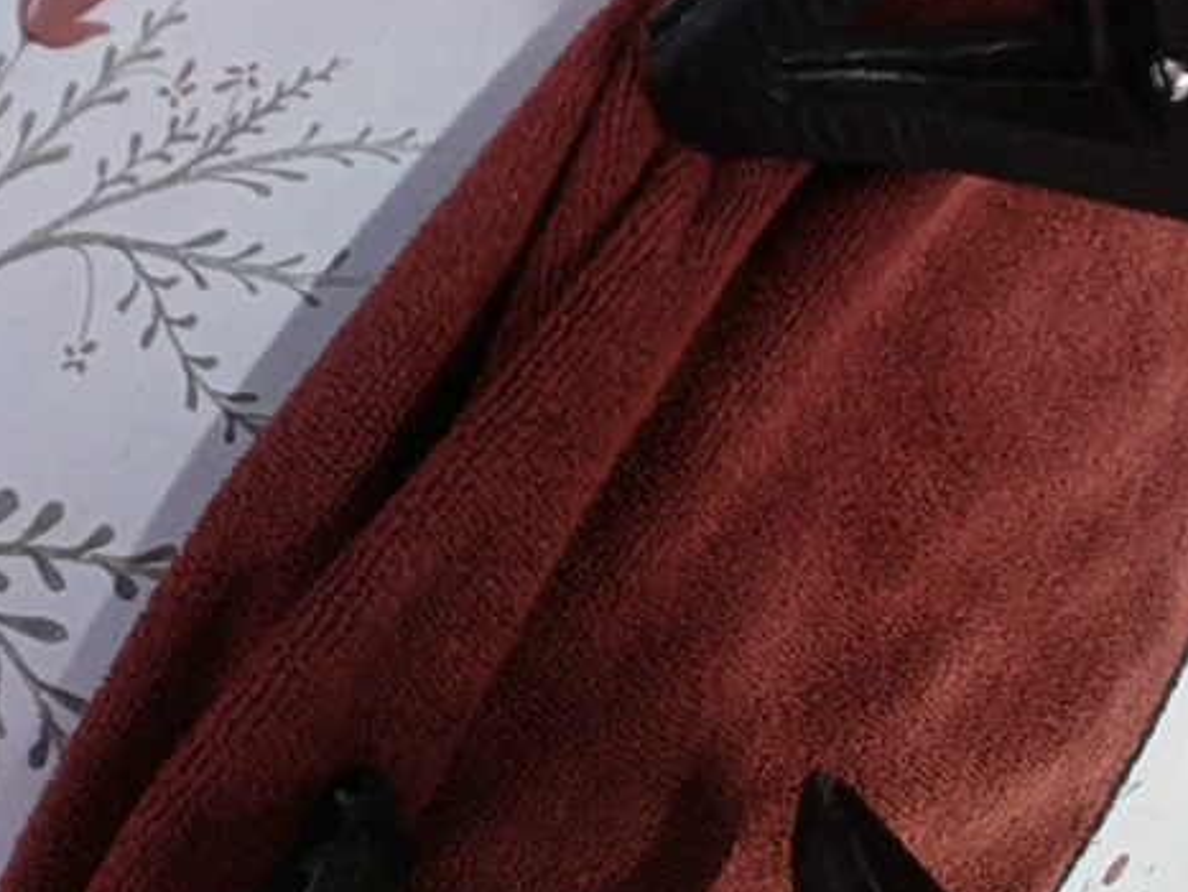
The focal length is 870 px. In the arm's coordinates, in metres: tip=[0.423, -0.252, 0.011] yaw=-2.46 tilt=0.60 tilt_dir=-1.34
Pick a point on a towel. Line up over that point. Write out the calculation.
Towel: pixel (697, 482)
Where the gripper would land: (588, 811)
Gap right in the picture: about 0.014 m
Gap up in the picture: about 0.040 m
Picture right, in the arm's axes = (cos(yaw), sin(yaw)) = (cos(-2.46), sin(-2.46)) = (-0.777, -0.630)
Picture up, in the arm's axes = (-sin(yaw), cos(yaw)) = (0.630, -0.777)
Move = gap right * picture right + gap up * picture up = 0.014 * (-0.777, -0.630) + 0.040 * (0.630, -0.777) = (0.014, -0.040) m
New position = tip + move = (0.423, -0.252) + (0.014, -0.040) = (0.437, -0.292) m
Length of the move = sqrt(0.014^2 + (-0.040)^2) = 0.042 m
Lined up before the move (within 0.02 m)? 0.042 >= 0.02, so no
